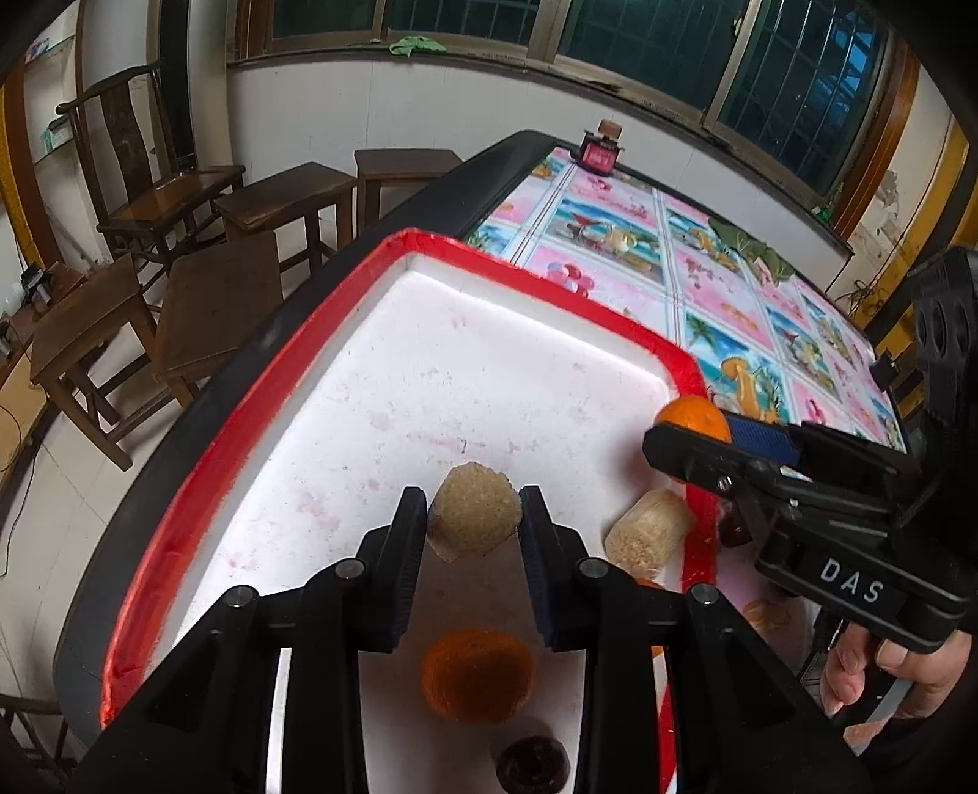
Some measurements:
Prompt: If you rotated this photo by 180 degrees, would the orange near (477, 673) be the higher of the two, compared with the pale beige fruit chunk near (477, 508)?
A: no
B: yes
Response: B

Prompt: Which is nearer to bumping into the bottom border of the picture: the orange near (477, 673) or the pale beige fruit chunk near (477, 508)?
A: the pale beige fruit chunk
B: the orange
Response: B

